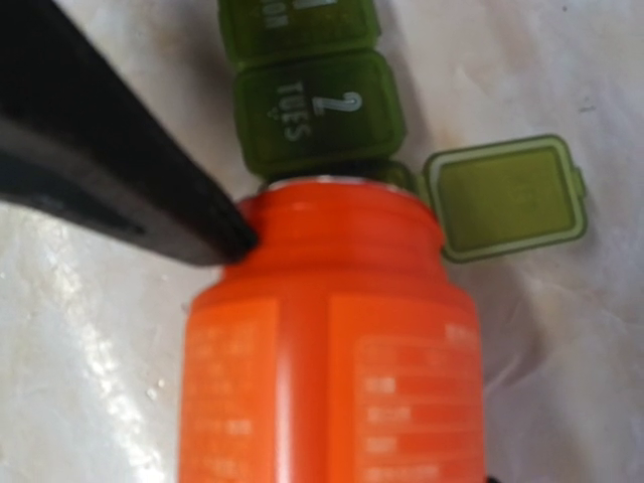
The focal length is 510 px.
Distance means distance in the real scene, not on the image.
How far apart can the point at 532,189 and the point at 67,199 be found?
10.8 cm

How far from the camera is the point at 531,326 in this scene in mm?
142

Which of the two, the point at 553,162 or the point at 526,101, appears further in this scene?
the point at 526,101

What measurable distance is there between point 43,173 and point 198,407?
4.1 centimetres

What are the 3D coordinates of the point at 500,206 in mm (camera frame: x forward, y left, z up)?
(126, -47, 9)

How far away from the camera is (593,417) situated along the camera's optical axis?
0.139 m

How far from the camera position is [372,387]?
0.209 ft

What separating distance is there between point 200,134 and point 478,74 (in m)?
0.087

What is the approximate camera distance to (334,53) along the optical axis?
0.415ft

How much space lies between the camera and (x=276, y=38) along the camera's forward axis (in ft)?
0.415

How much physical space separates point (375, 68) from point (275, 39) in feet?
0.088

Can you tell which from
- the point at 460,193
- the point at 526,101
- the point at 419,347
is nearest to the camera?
the point at 419,347

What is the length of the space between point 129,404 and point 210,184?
9.7 cm

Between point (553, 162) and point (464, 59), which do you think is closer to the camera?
point (553, 162)

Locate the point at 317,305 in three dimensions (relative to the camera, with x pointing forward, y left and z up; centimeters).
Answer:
(6.7, 0.0, -0.8)

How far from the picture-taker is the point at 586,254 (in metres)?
0.144

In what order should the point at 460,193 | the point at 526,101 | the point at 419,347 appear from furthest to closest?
1. the point at 526,101
2. the point at 460,193
3. the point at 419,347

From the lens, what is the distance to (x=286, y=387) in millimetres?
64

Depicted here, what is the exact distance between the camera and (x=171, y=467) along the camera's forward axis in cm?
13.6

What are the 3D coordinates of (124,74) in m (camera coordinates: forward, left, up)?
(0.150, 0.060, 0.052)

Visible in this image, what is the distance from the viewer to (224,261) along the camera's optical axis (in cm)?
7.9

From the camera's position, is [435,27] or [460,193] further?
[435,27]

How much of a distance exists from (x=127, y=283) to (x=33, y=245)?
0.033m
